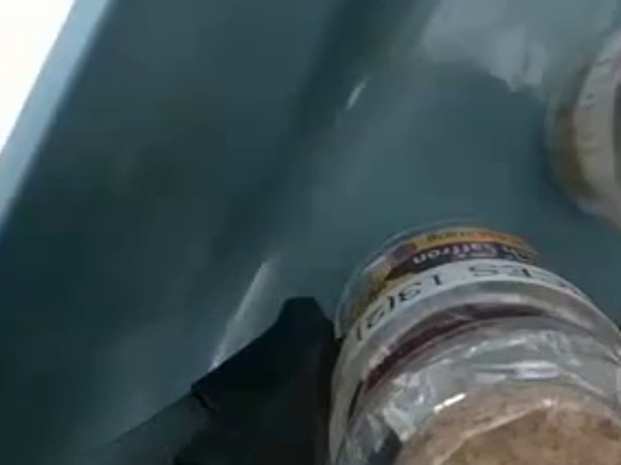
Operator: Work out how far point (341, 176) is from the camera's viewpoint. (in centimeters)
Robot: 12.7 centimeters
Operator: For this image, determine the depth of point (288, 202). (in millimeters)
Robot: 126 millimeters
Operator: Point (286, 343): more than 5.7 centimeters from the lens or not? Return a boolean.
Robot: true
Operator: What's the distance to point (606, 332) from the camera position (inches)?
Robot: 3.2 inches
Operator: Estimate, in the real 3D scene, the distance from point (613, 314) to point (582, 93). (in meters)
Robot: 0.045 meters
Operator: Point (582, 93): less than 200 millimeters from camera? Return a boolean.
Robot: true
